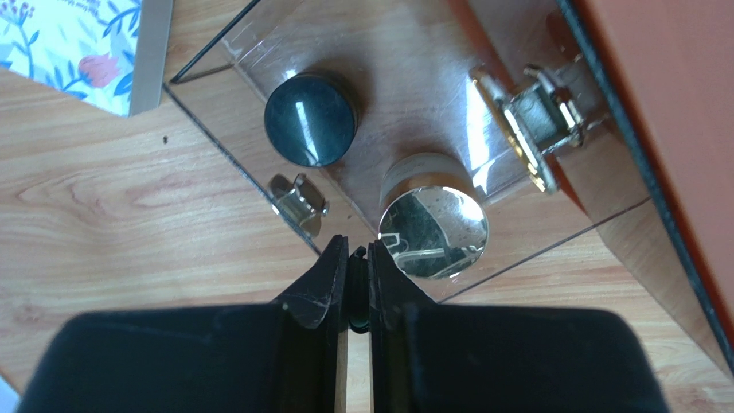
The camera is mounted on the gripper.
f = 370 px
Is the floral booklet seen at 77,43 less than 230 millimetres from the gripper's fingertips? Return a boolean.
true
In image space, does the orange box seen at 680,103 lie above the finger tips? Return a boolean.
true
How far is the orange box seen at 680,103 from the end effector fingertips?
about 108 millimetres
